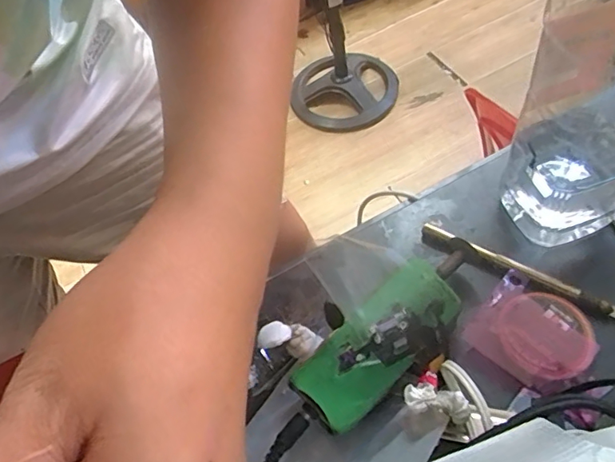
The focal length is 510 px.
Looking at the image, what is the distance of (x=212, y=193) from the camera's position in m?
0.179

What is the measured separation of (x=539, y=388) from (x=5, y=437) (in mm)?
242

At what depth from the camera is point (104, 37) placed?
0.426m

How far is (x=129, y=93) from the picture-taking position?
17.46 inches

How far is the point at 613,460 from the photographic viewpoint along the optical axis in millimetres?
205

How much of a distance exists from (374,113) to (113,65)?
44.44 inches

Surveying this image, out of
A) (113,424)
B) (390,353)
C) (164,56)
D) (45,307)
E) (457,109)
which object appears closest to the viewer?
(113,424)

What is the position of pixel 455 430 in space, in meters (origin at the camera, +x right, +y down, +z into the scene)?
(0.077, 0.103, 0.263)

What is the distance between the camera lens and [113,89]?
43.1cm

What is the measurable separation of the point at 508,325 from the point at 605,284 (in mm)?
65

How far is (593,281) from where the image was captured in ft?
0.968

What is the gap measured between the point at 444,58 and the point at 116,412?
1.583 metres

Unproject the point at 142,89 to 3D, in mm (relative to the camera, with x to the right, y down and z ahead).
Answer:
(-147, -125, 452)

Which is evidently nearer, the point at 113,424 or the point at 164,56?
the point at 113,424

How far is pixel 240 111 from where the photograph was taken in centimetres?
20.8

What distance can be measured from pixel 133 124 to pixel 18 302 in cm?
21.7

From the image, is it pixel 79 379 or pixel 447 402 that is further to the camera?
pixel 447 402

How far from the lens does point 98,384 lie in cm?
13.6

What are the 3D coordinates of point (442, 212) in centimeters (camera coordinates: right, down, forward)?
(9.0, -1.3, 34.1)

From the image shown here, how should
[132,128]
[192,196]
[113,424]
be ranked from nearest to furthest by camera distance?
1. [113,424]
2. [192,196]
3. [132,128]

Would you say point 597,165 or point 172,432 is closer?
point 172,432

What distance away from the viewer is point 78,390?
0.446 feet

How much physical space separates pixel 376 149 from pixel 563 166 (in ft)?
3.672
